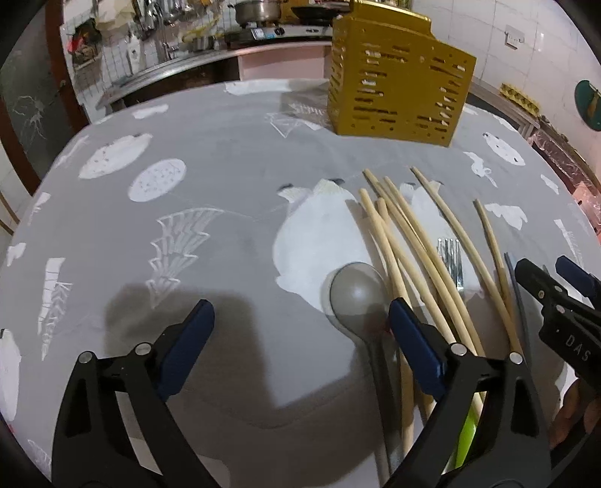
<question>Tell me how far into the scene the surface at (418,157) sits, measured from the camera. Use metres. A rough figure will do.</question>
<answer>Roughly 0.21 metres.</answer>
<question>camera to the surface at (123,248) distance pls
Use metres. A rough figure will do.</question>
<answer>Maybe 0.14 metres.</answer>
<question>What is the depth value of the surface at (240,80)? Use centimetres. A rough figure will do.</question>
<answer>Close to 84 centimetres.</answer>
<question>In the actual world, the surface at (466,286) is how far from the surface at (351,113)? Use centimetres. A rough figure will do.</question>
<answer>Looks like 19 centimetres.</answer>
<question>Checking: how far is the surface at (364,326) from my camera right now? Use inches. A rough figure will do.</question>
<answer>4 inches.</answer>
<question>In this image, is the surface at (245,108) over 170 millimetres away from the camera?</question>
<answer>yes</answer>
